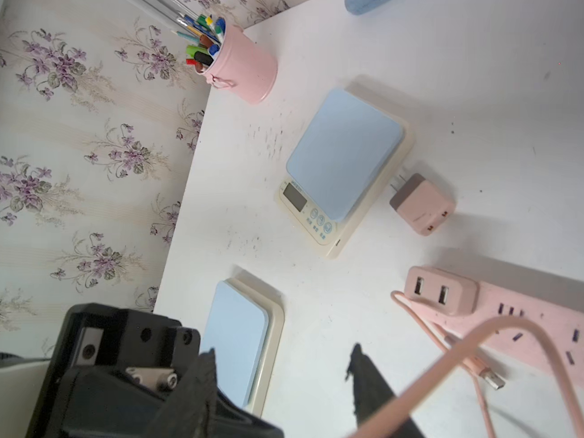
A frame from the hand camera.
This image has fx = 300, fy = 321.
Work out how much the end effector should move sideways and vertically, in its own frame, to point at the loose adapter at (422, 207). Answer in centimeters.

13.6 cm to the right; 4.9 cm down

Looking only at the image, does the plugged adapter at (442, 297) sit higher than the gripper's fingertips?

yes

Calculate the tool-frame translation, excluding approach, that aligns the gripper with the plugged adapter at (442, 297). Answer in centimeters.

11.8 cm to the right; 7.1 cm down

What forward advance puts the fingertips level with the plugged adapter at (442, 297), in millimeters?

roughly 107 mm

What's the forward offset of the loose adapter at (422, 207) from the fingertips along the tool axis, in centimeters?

roughly 19.6 cm

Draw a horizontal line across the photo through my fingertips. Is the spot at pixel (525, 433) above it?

no

